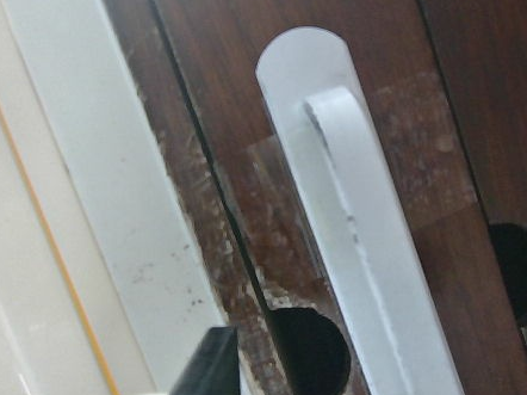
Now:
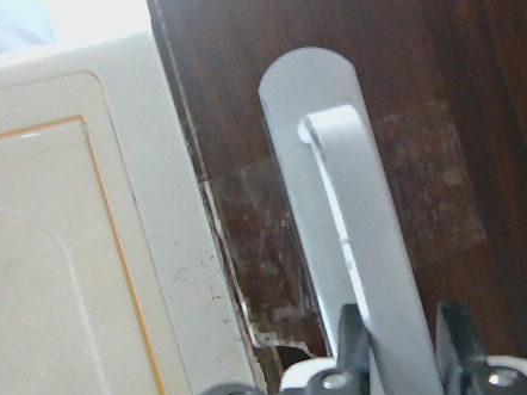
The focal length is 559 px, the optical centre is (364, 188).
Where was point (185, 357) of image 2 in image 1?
[160, 385]
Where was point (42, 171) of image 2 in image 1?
out of view
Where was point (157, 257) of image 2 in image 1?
[109, 251]
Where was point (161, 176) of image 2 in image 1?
[103, 134]
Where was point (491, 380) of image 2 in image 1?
on the gripper
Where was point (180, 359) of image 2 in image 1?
[153, 388]
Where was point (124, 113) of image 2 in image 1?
[39, 44]
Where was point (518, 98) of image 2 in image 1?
out of view
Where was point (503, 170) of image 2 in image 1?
out of view
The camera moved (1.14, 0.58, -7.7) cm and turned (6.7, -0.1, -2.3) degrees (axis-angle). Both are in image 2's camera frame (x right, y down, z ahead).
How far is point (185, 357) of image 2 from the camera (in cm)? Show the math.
In image 1: (160, 385)
Lens distortion: small
Corrected for the turn = (160, 385) rotated by (-6.7, 0.1, 2.3) degrees = (142, 453)
Disparity in y = 453 − 357 = 96 px
Pixels from centre = 453 − 188 = 265 px
Depth = (focal length × move down − pixels from centre × move ahead) ÷ disparity = (559 × 0.58 − 265 × (-7.7)) ÷ 96 = (324.22 − (-2040.5)) ÷ 96 = 2364.72 ÷ 96 = 24.6 cm
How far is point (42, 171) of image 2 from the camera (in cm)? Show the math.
In image 1: out of view, so can't triangulate
Depth ≈ 23.9 cm
